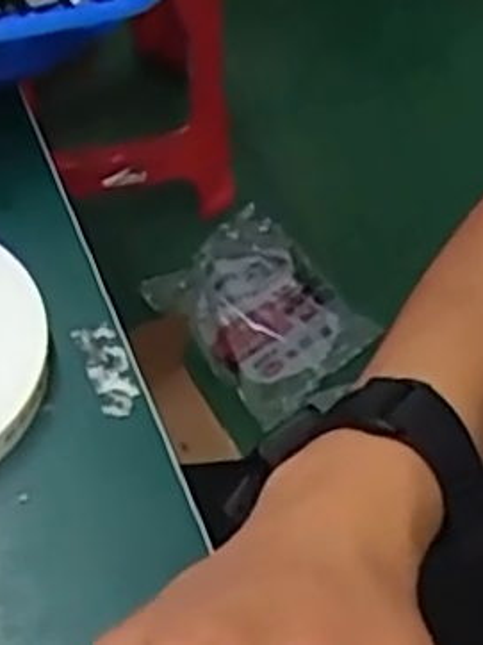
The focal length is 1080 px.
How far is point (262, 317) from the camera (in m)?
1.370
